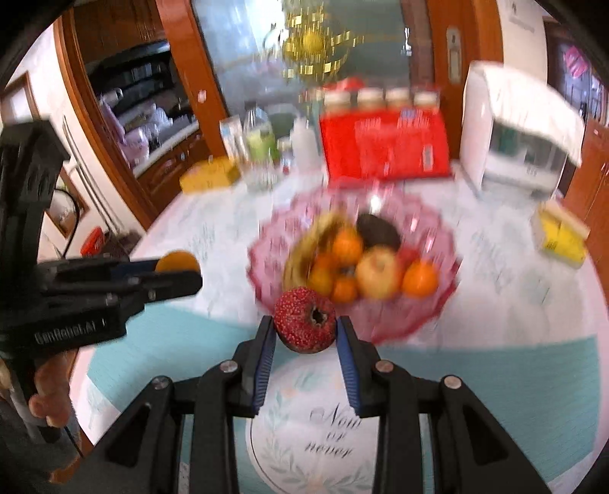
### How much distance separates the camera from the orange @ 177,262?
0.147 metres

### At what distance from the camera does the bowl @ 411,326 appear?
0.201 metres

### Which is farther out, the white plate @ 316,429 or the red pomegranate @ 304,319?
The white plate

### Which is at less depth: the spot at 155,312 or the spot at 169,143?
The spot at 155,312

